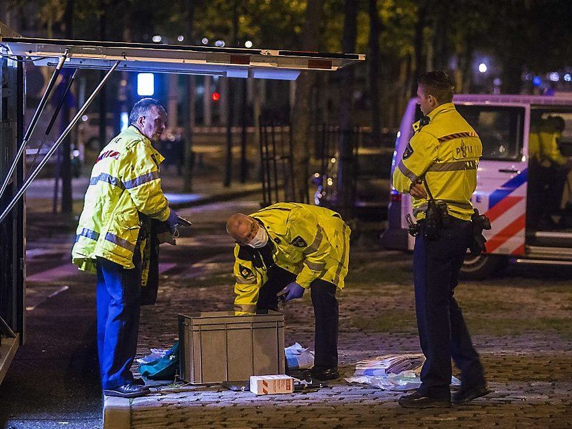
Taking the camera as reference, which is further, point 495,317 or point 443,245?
point 495,317

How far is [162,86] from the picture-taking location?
130ft

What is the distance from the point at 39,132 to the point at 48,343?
269 inches

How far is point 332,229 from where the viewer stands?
7234 millimetres

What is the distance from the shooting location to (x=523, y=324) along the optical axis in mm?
9983

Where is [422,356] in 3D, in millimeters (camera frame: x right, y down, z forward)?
(977, 1013, 7938)

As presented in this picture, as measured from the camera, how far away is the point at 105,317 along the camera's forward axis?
7.21m

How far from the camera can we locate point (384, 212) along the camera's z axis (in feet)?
56.2

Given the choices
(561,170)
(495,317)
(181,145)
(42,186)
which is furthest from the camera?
(181,145)

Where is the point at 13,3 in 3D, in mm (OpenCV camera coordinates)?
(-5914, -4578, 24239)

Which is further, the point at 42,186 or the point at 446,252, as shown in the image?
the point at 42,186

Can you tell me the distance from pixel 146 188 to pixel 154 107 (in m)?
0.58

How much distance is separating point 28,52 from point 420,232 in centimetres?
262

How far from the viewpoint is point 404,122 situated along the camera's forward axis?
12199 mm

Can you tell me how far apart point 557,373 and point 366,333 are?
2.13 meters

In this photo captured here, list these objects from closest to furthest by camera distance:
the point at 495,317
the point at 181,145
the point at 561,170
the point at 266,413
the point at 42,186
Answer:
the point at 266,413
the point at 495,317
the point at 561,170
the point at 42,186
the point at 181,145

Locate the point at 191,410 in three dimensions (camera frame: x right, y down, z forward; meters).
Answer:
(-0.56, 1.16, 6.60)

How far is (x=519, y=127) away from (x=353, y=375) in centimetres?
528

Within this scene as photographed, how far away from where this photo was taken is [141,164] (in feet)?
22.5

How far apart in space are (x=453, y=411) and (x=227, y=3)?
2260 centimetres

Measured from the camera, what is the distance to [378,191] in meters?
17.2

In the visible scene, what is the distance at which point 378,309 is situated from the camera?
10.8m

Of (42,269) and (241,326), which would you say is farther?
(42,269)
